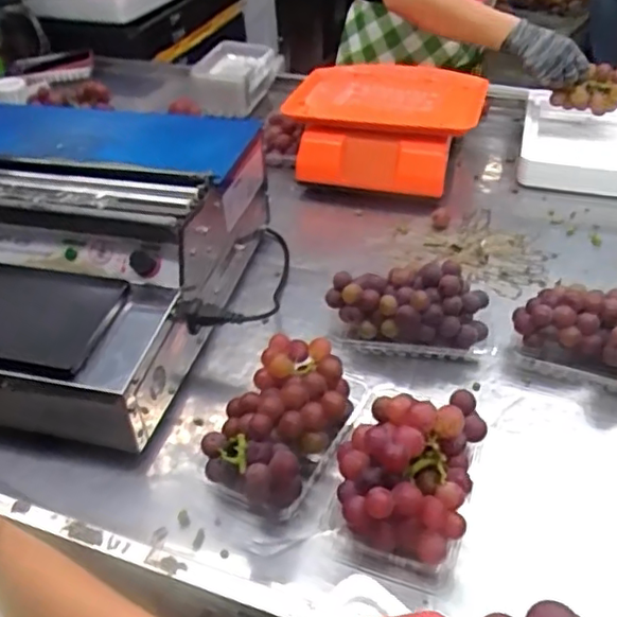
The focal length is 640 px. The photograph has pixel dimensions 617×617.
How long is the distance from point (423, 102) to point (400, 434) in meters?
0.736

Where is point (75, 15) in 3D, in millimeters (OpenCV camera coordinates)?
(-632, -796, 1742)

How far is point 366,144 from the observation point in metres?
1.042

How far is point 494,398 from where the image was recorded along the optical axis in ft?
2.293

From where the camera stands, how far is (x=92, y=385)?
59.0 cm

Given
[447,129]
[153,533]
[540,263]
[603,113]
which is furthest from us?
[603,113]

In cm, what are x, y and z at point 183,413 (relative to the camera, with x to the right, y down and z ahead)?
(-13.7, 11.6, 70.3)

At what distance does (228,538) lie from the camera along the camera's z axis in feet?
1.911

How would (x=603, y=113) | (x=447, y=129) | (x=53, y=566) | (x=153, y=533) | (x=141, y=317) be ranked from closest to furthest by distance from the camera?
(x=53, y=566) < (x=153, y=533) < (x=141, y=317) < (x=447, y=129) < (x=603, y=113)

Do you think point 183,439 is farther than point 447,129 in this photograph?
No

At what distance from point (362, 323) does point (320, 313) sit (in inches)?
3.33

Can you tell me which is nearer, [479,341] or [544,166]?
[479,341]

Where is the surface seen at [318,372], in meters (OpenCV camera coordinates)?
(0.010, 0.064, 0.641)

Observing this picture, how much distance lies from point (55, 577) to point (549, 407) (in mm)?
524

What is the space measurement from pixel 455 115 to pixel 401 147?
10.4 cm

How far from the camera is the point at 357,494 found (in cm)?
53.6

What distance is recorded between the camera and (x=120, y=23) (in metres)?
1.746

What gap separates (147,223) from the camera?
2.329 ft

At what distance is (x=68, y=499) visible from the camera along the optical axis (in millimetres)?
616

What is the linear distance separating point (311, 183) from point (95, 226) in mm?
464

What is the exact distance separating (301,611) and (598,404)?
1.291 ft

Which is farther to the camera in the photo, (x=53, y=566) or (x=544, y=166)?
(x=544, y=166)

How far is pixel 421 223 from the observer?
3.314 feet
